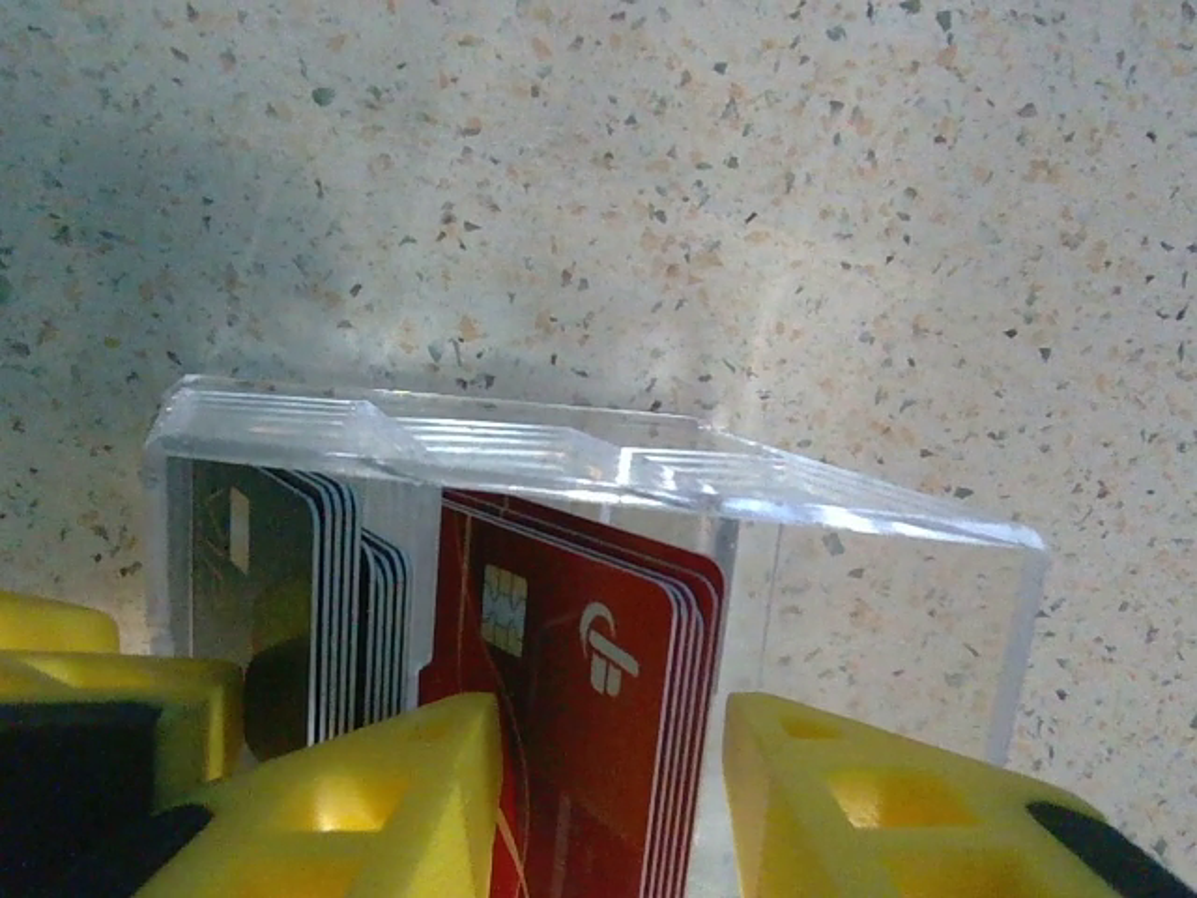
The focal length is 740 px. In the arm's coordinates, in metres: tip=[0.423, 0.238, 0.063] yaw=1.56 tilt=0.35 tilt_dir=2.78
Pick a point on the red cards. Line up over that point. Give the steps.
Red cards: at (580, 637)
Spot straight below the gripper: (612, 728)
Error right in the picture: about -0.004 m
Error up in the picture: about 0.014 m
Picture right, in the arm's axes = (cos(yaw), sin(yaw)) = (cos(1.56), sin(1.56)) = (0.011, 1.000)
Picture up, in the arm's axes = (-sin(yaw), cos(yaw)) = (-1.000, 0.011)
Move = error right * picture right + error up * picture up = -0.004 * (0.011, 1.000) + 0.014 * (-1.000, 0.011) = (-0.014, -0.004) m
Goal = tip + move = (0.423, 0.238) + (-0.014, -0.004) = (0.409, 0.234) m
Distance to move = sqrt((-0.014)^2 + (-0.004)^2) = 0.015 m
Lined up before the move (within 0.02 m)? 0.015 < 0.02, so yes
